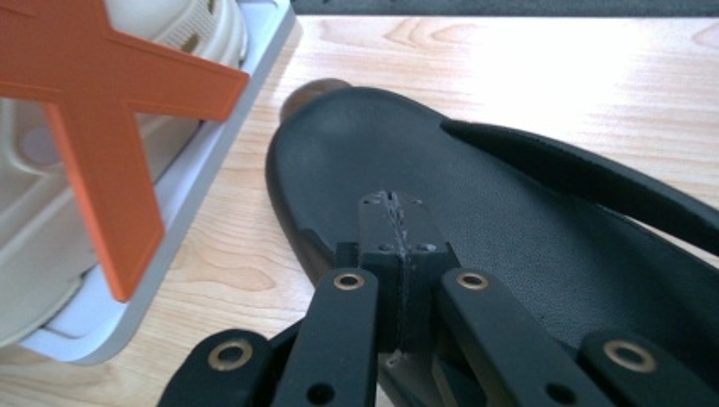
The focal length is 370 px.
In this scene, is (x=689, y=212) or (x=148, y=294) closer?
(x=689, y=212)

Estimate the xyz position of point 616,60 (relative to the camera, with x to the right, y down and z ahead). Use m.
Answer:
(0.136, -0.076, 0.194)

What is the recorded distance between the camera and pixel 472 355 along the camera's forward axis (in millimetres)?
59

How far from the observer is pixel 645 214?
120mm

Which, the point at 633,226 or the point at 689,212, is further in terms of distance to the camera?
the point at 633,226

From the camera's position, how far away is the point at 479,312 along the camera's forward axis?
0.063 metres

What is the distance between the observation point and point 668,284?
11.6 centimetres

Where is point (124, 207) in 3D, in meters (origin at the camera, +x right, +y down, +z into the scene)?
(-0.101, 0.002, 0.159)

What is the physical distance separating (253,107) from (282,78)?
2.7cm

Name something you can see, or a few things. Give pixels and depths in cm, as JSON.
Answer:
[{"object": "footbed", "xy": [473, 195], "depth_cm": 16.6}]

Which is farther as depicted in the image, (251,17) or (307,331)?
(251,17)

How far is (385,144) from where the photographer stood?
186 mm

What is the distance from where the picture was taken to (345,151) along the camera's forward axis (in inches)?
7.34

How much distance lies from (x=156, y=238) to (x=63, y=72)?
8.0cm

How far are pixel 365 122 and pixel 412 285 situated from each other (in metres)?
0.129

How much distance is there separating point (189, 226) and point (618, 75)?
0.783ft

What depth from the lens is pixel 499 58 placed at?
21.0 centimetres

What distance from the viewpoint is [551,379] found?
0.049m
